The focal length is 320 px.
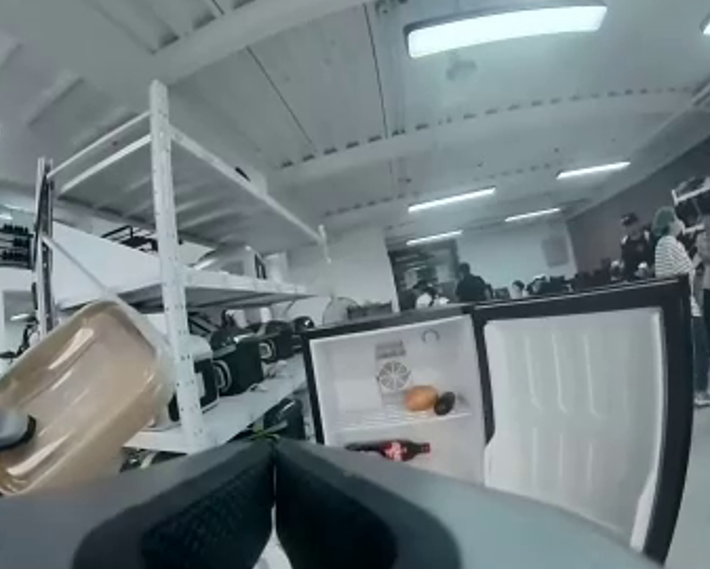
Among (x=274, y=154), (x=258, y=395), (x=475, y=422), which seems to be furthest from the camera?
(x=274, y=154)

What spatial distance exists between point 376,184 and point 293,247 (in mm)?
2089

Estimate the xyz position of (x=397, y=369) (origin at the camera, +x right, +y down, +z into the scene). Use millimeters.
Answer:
(126, 245, 924)

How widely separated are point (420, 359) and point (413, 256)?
4.694m

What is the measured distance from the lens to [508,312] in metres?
0.603

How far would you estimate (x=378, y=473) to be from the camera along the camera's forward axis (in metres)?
0.084

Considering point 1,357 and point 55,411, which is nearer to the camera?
point 55,411

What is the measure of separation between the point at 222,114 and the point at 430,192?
3284 millimetres

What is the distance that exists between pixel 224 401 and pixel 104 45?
181.0 centimetres

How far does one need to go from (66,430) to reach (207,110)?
2.453 meters

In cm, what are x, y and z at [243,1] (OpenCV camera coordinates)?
(-48.1, -146.3, 124.2)

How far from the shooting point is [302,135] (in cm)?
273.9

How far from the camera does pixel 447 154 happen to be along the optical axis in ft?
11.990

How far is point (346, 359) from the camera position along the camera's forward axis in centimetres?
94.0

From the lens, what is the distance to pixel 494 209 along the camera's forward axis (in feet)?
16.521

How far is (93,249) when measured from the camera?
13.205 ft

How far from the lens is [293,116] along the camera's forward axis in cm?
241.1

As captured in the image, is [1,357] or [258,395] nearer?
[258,395]

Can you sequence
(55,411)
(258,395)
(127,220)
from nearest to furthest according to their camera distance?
(55,411), (258,395), (127,220)

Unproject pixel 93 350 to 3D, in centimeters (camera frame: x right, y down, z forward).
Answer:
(-20.6, 5.5, 19.7)

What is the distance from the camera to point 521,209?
4.985m

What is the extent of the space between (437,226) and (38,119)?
17.187ft

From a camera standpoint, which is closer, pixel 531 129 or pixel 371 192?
pixel 531 129
